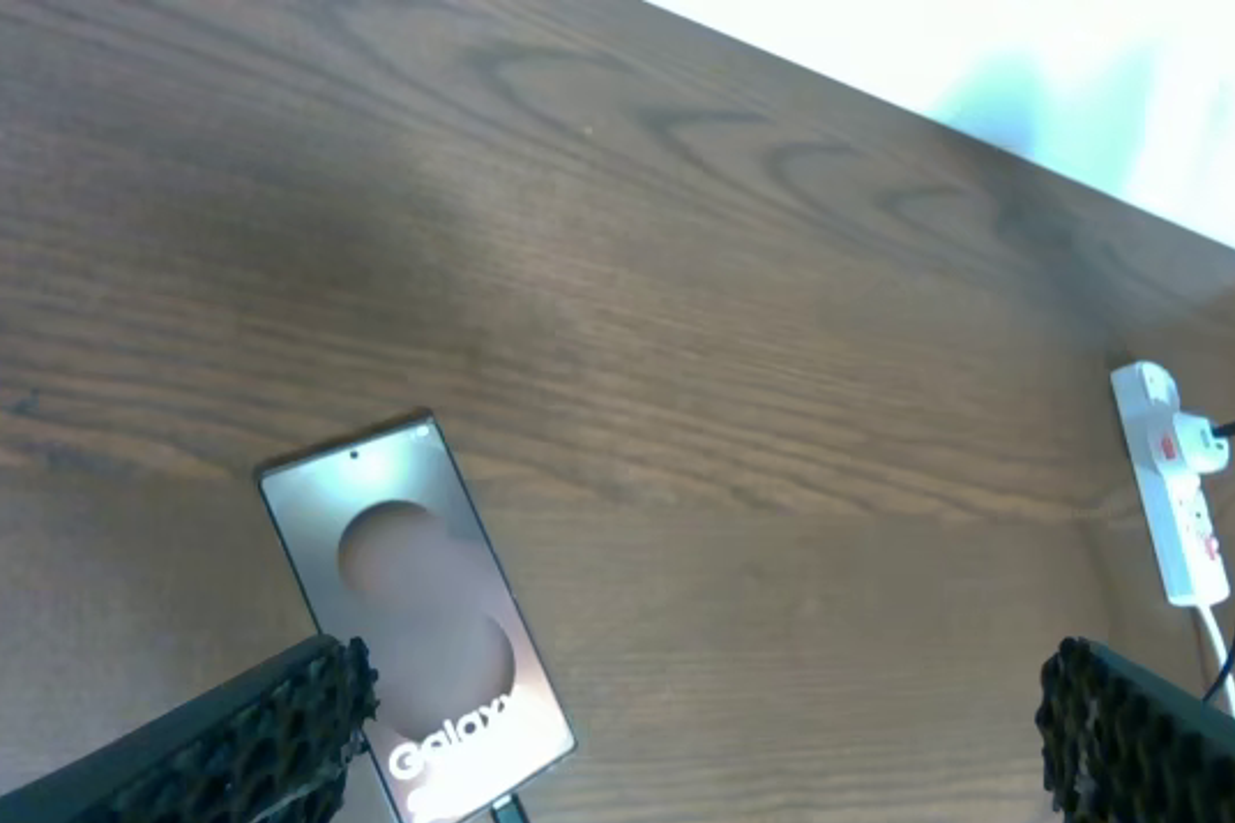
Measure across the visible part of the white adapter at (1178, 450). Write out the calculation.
Actual size ~ 20.2 cm
Edge pixels: (1156, 364), (1218, 600)
Apparent size = sqrt((1218 - 1156)**2 + (600 - 364)**2) = 244 px
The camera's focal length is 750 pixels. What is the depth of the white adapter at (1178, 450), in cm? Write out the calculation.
Distance = focal length * actual size / apparent size = 750 * 20.2 / 244 = 62.1 cm
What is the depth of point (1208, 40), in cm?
58.6
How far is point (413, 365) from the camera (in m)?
0.355
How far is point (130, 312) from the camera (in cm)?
30.2
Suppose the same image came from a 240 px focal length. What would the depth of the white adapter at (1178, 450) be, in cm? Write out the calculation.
Distance = focal length * actual size / apparent size = 240 * 20.2 / 244 = 19.9 cm
